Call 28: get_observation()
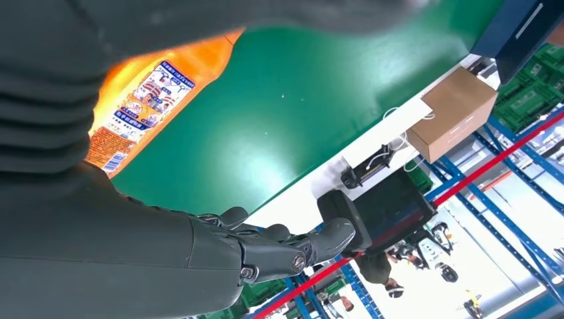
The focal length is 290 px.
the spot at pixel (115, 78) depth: 27.3cm
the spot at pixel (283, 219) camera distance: 96.2cm
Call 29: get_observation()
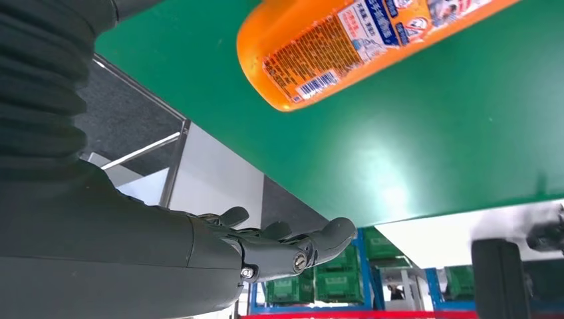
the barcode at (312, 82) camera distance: 21.0cm
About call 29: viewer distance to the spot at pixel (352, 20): 17.4cm
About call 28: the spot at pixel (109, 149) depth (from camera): 30.8cm
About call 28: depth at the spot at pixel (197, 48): 29.5cm
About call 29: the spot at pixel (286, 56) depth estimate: 19.6cm
